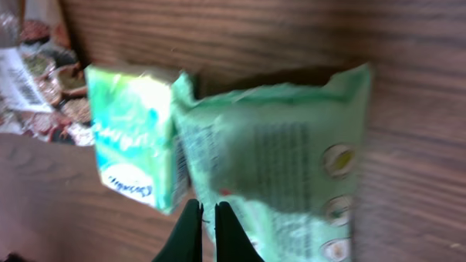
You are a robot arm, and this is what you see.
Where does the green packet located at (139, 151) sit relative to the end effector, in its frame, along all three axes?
left by 0.040 metres, up by 0.004 metres and forward by 0.038 metres
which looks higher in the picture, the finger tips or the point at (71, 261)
the finger tips
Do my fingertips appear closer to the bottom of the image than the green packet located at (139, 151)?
yes
